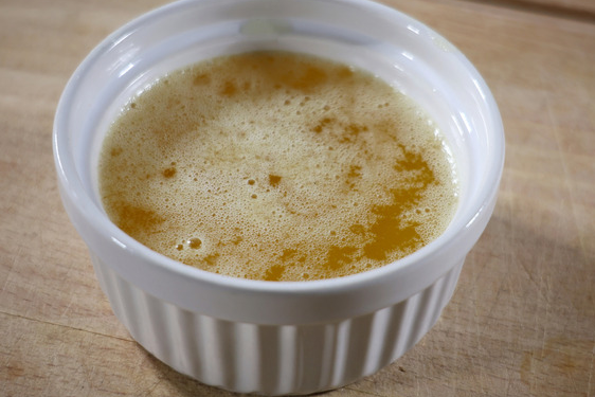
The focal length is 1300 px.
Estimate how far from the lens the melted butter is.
Approximately 272 millimetres.
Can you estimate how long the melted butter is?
Approximately 73 millimetres.
